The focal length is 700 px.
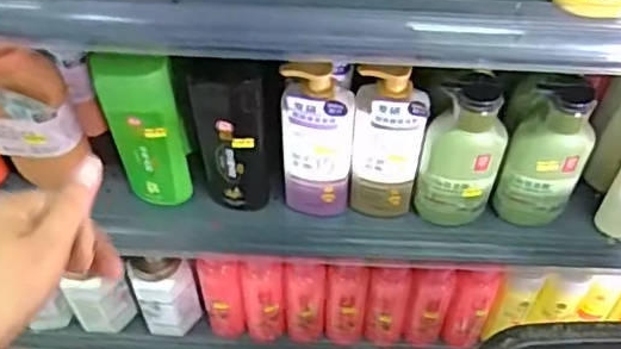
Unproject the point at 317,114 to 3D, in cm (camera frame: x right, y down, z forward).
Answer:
(0.7, -5.8, 68.3)

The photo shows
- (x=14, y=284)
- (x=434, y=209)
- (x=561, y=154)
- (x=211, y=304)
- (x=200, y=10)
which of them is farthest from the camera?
(x=211, y=304)

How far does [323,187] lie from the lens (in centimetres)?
78.4

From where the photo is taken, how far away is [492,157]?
0.724 metres

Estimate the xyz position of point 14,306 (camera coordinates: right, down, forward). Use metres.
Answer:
(-0.168, 0.075, 0.404)

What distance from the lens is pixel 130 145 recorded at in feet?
2.486

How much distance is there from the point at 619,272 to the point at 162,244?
0.609 m

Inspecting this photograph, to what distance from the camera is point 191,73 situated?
67.2 centimetres

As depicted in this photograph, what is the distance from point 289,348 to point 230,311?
0.147 metres

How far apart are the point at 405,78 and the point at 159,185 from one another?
0.317 m

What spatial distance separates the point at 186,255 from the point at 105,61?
35.1 centimetres

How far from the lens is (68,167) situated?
841 mm

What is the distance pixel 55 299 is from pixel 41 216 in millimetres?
658

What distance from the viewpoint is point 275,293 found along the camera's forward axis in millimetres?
992

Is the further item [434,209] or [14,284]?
[434,209]

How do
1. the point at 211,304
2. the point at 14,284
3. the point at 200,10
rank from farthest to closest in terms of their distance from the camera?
the point at 211,304, the point at 200,10, the point at 14,284

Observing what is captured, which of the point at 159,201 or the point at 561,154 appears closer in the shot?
the point at 561,154

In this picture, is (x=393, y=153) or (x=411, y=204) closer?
(x=393, y=153)

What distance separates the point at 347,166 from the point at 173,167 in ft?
0.638

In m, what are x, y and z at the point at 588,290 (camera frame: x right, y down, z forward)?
(0.380, 0.158, 0.934)

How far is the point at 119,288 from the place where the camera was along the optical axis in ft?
3.399

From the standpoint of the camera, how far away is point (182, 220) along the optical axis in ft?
2.934

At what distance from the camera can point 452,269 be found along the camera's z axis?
94.1cm
